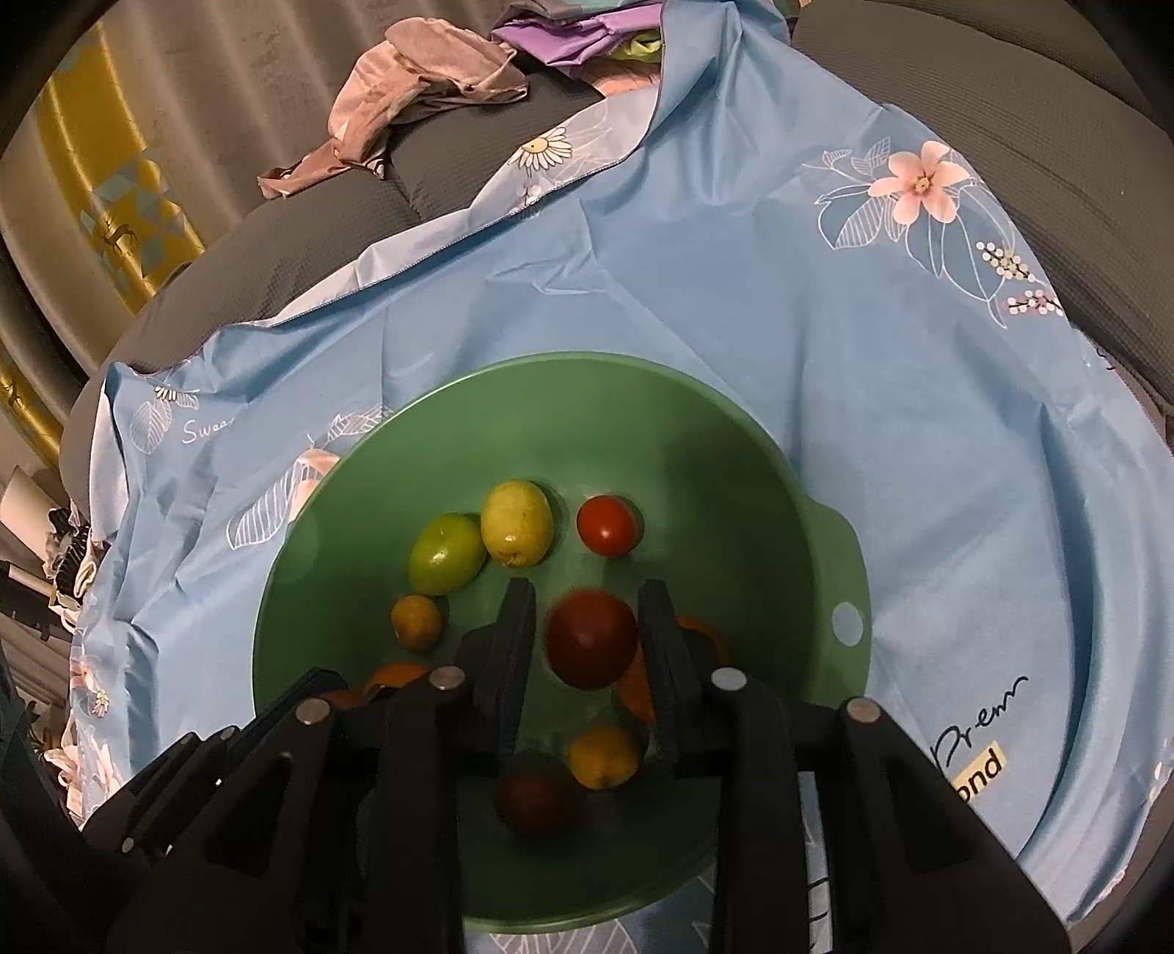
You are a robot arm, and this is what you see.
Could you tell me the width of the small red tomato at pixel (606,525) in mm? Just the number.

29

Distance from camera: which is greater, the small red tomato at pixel (606,525) or the round green plastic bowl at pixel (734,456)?

small red tomato

